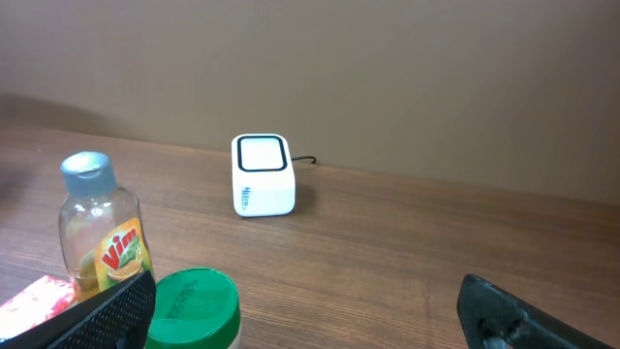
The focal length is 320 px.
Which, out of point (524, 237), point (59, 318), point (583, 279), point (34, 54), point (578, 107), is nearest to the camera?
point (59, 318)

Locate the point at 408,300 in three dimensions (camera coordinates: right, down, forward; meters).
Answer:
(0.108, 0.135, 0.334)

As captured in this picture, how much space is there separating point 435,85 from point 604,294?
1.188 feet

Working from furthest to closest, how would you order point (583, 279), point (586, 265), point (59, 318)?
1. point (586, 265)
2. point (583, 279)
3. point (59, 318)

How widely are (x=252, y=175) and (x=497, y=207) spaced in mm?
410

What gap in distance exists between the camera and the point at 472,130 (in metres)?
0.56

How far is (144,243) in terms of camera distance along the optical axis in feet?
0.89

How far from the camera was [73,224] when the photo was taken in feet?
0.74

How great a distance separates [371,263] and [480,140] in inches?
13.31

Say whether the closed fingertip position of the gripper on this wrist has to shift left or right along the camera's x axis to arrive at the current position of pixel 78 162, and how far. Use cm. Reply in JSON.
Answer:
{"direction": "left", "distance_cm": 16.0}

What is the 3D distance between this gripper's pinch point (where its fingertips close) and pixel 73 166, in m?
0.20

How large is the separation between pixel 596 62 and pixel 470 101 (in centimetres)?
18.0

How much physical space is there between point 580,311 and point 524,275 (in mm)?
58

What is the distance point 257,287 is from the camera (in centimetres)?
33.8

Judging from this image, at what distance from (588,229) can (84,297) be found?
25.74 inches

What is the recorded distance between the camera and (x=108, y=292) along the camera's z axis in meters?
0.08

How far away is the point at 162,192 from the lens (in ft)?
1.67

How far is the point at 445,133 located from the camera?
1.870 feet

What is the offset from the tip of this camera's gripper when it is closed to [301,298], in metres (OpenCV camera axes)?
(-0.005, 0.096, 0.234)

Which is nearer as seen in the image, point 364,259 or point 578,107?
point 364,259

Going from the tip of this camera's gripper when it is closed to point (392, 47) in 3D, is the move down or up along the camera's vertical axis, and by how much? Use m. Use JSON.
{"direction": "up", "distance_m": 0.247}

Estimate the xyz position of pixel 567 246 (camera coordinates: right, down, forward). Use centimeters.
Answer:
(36.7, 10.3, 43.8)

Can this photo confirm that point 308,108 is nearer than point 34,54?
Yes

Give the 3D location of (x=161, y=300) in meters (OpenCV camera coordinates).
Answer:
(-0.100, 0.087, 0.214)

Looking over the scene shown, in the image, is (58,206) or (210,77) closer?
(58,206)

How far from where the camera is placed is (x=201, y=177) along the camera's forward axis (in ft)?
1.85

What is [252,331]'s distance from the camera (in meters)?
0.29
